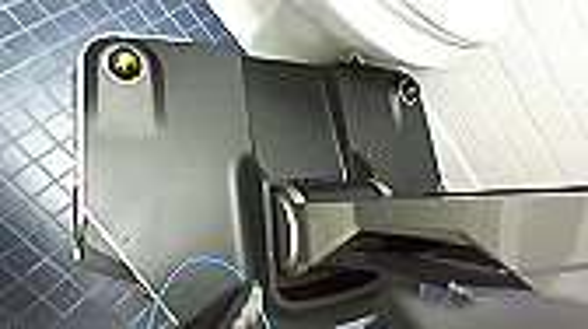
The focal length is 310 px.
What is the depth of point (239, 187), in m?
0.50
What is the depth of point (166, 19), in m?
0.78
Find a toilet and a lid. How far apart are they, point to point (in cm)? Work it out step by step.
Toilet: at (421, 33), depth ≈ 47.7 cm
Lid: at (474, 19), depth ≈ 49.0 cm
Difference across the image ≈ 9.3 cm
Depth difference = 49.0 − 47.7 = 1.3 cm
Straight-line distance = √(difference across the image² + depth difference²) = √(9.3² + 1.3²) = 9.4 cm
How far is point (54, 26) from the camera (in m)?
0.67
